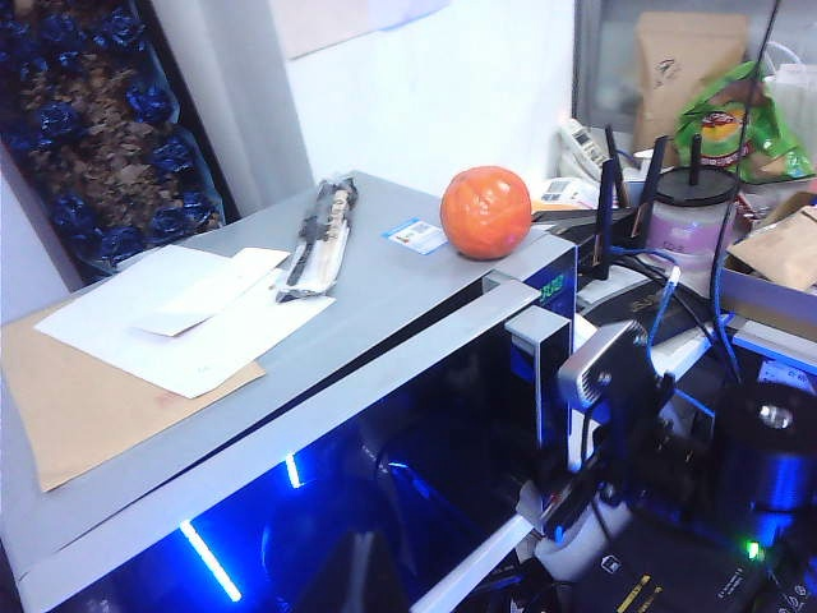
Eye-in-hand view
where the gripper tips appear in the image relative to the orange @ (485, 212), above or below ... below
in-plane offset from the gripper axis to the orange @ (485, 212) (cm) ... right by 5.7, down by 7.4
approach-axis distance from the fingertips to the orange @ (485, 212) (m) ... 0.365
